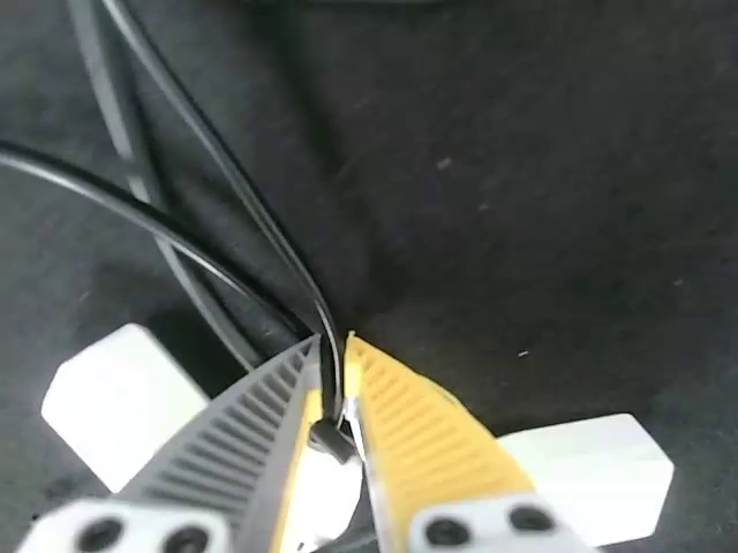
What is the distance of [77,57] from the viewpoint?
0.325 ft

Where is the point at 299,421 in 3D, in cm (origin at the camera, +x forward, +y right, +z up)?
(10.1, -1.1, -2.9)

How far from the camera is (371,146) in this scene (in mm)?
108

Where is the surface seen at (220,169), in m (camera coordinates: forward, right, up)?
(0.110, -0.029, 0.021)

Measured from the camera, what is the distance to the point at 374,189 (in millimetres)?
113

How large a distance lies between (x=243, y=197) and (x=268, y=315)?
3.2 centimetres

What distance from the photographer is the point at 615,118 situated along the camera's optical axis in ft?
0.350

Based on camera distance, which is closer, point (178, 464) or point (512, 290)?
point (178, 464)

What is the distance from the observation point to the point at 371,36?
0.322 ft

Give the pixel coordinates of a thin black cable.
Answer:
(281,242)

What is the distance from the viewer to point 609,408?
0.147m

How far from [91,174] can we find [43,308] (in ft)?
0.127

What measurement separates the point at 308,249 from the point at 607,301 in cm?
7.4

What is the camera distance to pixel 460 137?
0.108m

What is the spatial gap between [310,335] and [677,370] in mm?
98

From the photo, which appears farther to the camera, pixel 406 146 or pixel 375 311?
pixel 375 311

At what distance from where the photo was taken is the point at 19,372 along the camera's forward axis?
0.136 m
